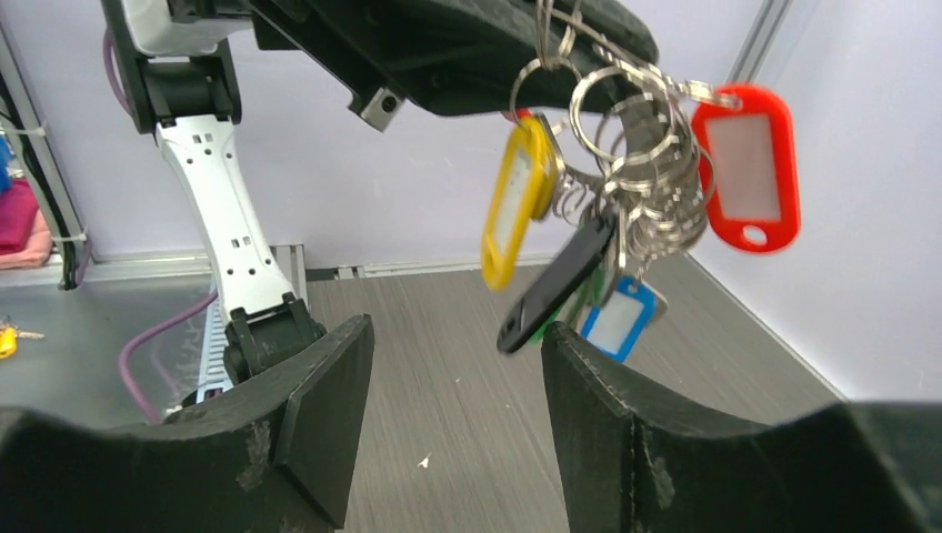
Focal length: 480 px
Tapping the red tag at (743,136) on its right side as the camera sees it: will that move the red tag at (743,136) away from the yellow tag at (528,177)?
no
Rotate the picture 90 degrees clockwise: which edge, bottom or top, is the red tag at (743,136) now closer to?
bottom
